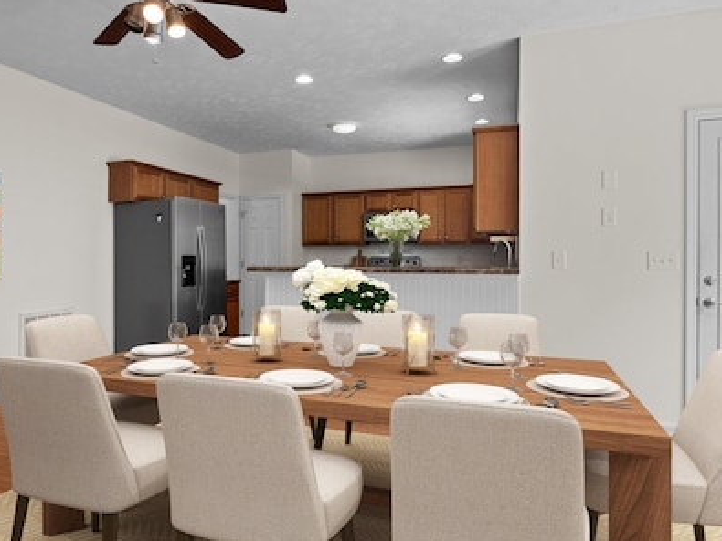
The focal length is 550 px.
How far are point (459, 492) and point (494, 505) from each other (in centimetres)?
7

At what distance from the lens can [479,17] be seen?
3.37 m

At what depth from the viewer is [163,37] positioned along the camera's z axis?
11.3 feet

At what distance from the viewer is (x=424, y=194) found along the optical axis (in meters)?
6.92

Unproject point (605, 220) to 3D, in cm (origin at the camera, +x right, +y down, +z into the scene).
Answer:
(152, -32, 361)

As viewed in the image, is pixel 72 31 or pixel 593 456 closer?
pixel 593 456

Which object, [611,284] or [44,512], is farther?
[611,284]

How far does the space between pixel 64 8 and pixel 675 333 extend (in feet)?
13.4

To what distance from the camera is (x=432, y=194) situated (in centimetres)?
691

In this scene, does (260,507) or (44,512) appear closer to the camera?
(260,507)

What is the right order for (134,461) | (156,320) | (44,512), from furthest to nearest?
(156,320) → (44,512) → (134,461)

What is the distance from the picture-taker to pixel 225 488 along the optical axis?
4.75 feet

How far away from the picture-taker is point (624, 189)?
3.59 metres

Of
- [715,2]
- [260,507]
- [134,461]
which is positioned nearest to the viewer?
[260,507]

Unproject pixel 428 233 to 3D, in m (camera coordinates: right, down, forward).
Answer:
(0.81, -0.47, 6.91)

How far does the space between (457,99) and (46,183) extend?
3601 mm

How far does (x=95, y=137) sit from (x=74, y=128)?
0.26 metres

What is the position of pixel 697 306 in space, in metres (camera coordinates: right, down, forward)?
(1.99, 0.21, 3.50)

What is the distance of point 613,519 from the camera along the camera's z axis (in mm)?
1501

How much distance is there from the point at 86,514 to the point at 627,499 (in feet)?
6.84

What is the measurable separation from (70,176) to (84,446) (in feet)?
11.9

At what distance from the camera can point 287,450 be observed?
1362 millimetres

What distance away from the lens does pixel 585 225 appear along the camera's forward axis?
364cm
